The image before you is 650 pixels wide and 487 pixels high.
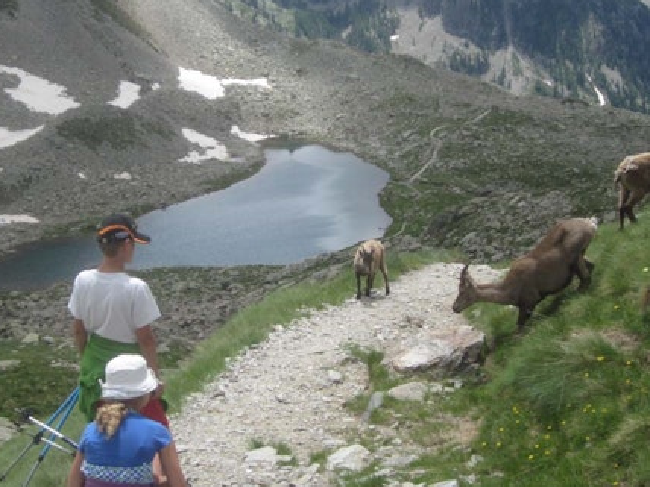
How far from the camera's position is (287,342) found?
2007cm

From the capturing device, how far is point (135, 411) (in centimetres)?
918

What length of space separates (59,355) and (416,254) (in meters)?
18.6

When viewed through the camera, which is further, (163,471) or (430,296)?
(430,296)

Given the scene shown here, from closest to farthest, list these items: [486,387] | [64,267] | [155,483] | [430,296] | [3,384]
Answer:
1. [155,483]
2. [486,387]
3. [430,296]
4. [3,384]
5. [64,267]

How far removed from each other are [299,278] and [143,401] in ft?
149

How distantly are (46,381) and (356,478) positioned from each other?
957 inches

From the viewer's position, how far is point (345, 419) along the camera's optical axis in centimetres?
1507

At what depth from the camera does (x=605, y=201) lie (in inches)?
2431

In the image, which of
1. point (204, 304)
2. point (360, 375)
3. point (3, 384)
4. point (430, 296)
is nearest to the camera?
point (360, 375)

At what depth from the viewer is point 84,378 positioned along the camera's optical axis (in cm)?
1053

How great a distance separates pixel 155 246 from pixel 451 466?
68254mm

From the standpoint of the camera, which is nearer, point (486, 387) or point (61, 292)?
point (486, 387)

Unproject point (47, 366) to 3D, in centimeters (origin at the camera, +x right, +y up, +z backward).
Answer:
(-1240, -551, -3506)

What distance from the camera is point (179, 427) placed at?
15.8 m

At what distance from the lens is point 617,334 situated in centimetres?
1214

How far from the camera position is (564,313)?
14561 mm

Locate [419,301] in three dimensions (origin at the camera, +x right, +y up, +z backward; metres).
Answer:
(2.63, -1.61, -22.23)

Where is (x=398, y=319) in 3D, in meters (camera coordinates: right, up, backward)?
(1.89, -1.96, -20.56)

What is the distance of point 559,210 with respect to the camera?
6032 cm

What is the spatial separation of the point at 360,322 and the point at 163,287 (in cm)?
4320

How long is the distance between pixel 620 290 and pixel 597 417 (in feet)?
13.3
